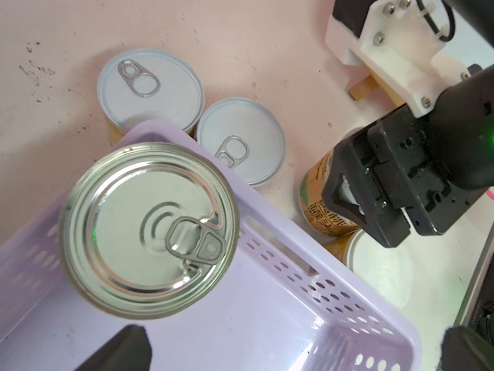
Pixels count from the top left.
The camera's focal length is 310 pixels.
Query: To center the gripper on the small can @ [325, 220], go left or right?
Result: right
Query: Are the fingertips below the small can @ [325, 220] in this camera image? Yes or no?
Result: yes
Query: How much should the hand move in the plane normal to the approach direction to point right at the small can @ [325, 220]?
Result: 30 mm right, then 87 mm down
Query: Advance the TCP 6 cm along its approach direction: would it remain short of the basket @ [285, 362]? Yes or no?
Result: yes
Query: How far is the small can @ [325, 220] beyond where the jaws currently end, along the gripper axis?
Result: 180 mm
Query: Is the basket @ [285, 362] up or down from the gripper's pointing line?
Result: down
